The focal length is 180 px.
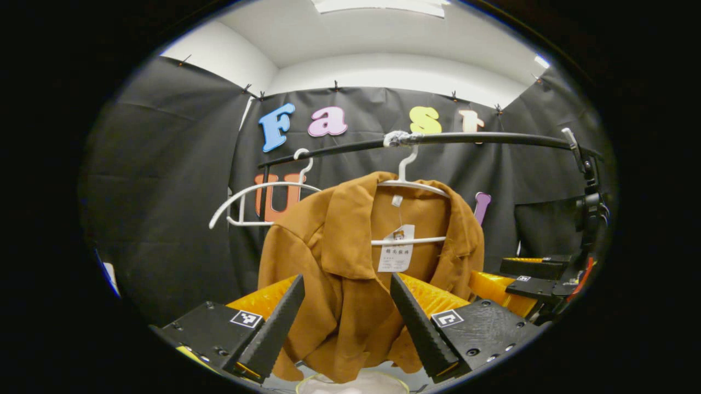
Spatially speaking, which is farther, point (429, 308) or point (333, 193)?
point (333, 193)

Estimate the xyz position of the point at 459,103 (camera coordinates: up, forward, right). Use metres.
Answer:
(0.657, 0.747, 0.623)

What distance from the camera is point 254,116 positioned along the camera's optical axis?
34.29 inches

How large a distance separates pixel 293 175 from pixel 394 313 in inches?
30.04

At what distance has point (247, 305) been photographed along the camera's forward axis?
0.073 metres

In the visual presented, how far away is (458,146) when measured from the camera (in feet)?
2.435

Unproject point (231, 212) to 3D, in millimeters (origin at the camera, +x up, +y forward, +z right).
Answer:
(-75, 815, -688)

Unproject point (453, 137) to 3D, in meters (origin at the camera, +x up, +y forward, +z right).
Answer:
(0.100, 0.202, 0.136)

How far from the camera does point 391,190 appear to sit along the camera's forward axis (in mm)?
250

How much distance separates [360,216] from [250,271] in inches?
36.28

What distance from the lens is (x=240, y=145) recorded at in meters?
0.836

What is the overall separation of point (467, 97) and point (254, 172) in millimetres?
1460

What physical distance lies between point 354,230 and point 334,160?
2.255ft

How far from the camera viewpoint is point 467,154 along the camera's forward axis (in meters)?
0.729

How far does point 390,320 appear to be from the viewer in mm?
207

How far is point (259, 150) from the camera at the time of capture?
86.7 centimetres

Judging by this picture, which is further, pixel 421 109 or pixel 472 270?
pixel 421 109

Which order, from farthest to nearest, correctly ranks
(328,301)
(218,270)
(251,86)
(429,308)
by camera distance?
(251,86) → (218,270) → (328,301) → (429,308)

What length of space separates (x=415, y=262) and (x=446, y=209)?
11.1cm

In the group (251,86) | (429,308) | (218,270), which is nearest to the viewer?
(429,308)

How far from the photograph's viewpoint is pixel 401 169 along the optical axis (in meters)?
0.235

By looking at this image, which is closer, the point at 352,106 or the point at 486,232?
the point at 486,232

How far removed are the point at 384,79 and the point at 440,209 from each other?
1.344 meters
